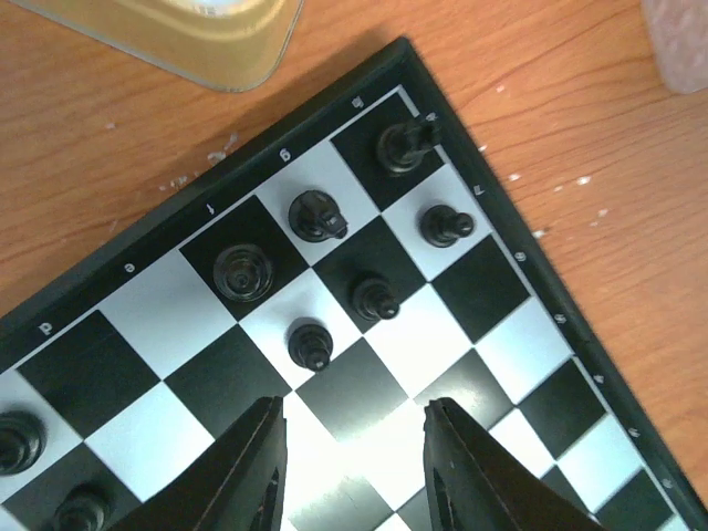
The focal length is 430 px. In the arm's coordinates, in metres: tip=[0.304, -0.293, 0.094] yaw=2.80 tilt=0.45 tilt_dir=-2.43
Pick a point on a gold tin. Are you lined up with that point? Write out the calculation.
Gold tin: at (225, 44)
Going straight down, the gripper lands at: (323, 368)
Offset right in the picture ≈ -0.028 m
Offset up in the picture ≈ 0.095 m
Picture right, in the arm's axes = (cos(yaw), sin(yaw)) = (cos(2.80), sin(2.80)) = (-0.942, 0.335)
Picture up, in the arm's axes = (-sin(yaw), cos(yaw)) = (-0.335, -0.942)
Move = offset right × picture right + offset up × picture up = -0.028 × (-0.942, 0.335) + 0.095 × (-0.335, -0.942) = (-0.005, -0.099) m
New position = tip + move = (0.304, -0.293) + (-0.005, -0.099) = (0.299, -0.392) m
Distance to move = √((-0.005)² + (-0.099)²) = 0.099 m
Lined up (within 0.02 m)? 0.099 ≥ 0.02, so no
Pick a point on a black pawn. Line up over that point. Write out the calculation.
Black pawn: at (444, 226)
Going straight down, the gripper lands at: (323, 368)
Offset right in the picture ≈ 0.043 m
Offset up in the picture ≈ 0.046 m
Picture right, in the arm's axes = (cos(yaw), sin(yaw)) = (cos(2.80), sin(2.80)) = (-0.942, 0.335)
Picture up, in the arm's axes = (-sin(yaw), cos(yaw)) = (-0.335, -0.942)
Move = offset right × picture right + offset up × picture up = 0.043 × (-0.942, 0.335) + 0.046 × (-0.335, -0.942) = (-0.056, -0.029) m
New position = tip + move = (0.304, -0.293) + (-0.056, -0.029) = (0.248, -0.322) m
Distance to move = √((-0.056)² + (-0.029)²) = 0.063 m
Lined up already (within 0.02 m)? 0.063 ≥ 0.02, so no
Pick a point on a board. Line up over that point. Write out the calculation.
Board: at (131, 356)
Going straight down, the gripper lands at: (323, 368)
Offset right in the picture ≈ -0.062 m
Offset up in the picture ≈ 0.004 m
Picture right, in the arm's axes = (cos(yaw), sin(yaw)) = (cos(2.80), sin(2.80)) = (-0.942, 0.335)
Picture up, in the arm's axes = (-sin(yaw), cos(yaw)) = (-0.335, -0.942)
Move = offset right × picture right + offset up × picture up = -0.062 × (-0.942, 0.335) + 0.004 × (-0.335, -0.942) = (0.057, -0.025) m
New position = tip + move = (0.304, -0.293) + (0.057, -0.025) = (0.361, -0.318) m
Distance to move = √(0.057² + (-0.025)²) = 0.062 m
Lined up already (within 0.02 m)? 0.062 ≥ 0.02, so no
